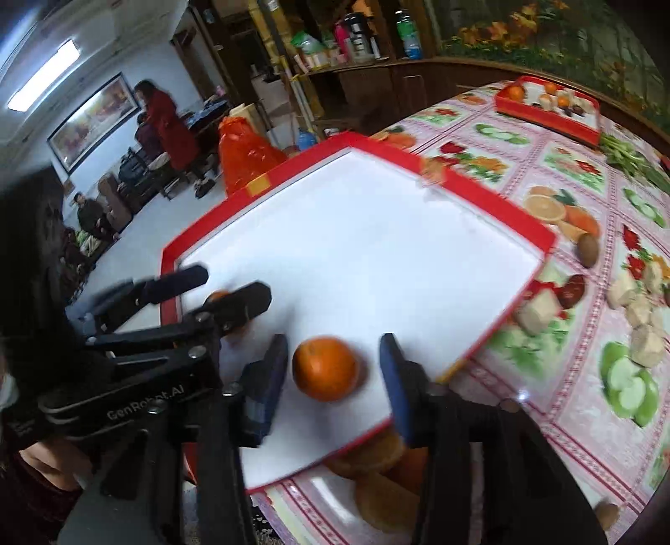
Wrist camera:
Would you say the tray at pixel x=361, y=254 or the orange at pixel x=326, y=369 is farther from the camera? tray
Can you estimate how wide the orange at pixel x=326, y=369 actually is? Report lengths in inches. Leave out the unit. 1.2
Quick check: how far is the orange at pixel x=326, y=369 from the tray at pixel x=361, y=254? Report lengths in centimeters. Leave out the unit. 10.5
